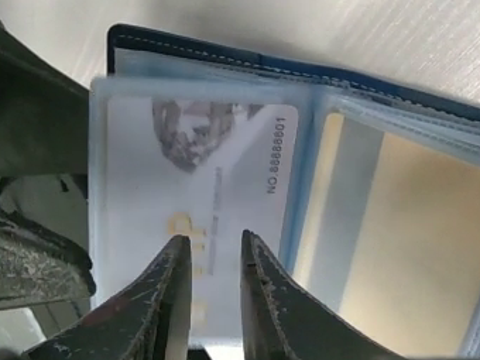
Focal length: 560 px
<question>If a laser pointer's dot moved from the white VIP credit card near <194, 156> to the gold card near <407, 222> on a screen displaying this picture, would it travel left or right?</question>
<answer>Right</answer>
<question>A curtain drawn sideways across the camera's view hides the gold card near <407, 222> sooner than the white VIP credit card near <194, 156>. Was it drawn from the left or right?</question>
<answer>Right</answer>
